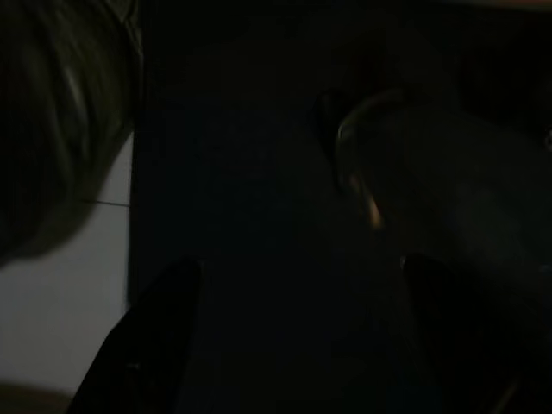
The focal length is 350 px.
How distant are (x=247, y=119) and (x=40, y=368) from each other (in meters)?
0.743

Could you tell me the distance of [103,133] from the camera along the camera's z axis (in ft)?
1.854

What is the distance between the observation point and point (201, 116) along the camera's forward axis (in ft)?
2.086

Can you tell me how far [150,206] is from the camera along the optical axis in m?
0.676

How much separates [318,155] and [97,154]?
37.5 cm

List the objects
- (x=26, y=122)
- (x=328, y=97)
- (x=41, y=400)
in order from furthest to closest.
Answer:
1. (x=41, y=400)
2. (x=328, y=97)
3. (x=26, y=122)

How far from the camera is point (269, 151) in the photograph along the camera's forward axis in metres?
0.643

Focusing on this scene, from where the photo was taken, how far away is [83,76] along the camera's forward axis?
1.666ft

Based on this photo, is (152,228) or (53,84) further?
(152,228)

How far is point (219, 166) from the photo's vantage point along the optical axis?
0.654 m

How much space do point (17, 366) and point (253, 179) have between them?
70.2 cm

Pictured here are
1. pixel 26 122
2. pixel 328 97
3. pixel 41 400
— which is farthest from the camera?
pixel 41 400

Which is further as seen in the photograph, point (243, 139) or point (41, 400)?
point (41, 400)

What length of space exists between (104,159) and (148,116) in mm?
109

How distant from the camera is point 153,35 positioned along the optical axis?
61.2 cm

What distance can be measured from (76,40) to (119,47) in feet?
0.255

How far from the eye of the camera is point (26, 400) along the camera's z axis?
0.831 m

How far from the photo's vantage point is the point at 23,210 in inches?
18.93

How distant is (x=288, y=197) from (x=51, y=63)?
41.4 cm

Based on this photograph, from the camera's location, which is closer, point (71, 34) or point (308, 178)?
point (71, 34)

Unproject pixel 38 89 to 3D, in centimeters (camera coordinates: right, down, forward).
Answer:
(-31.3, -15.3, 46.0)

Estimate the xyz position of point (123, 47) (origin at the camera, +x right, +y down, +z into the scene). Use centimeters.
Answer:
(-25.4, -26.1, 58.0)

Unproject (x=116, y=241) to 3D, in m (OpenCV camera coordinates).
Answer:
(-0.317, 0.069, 0.694)
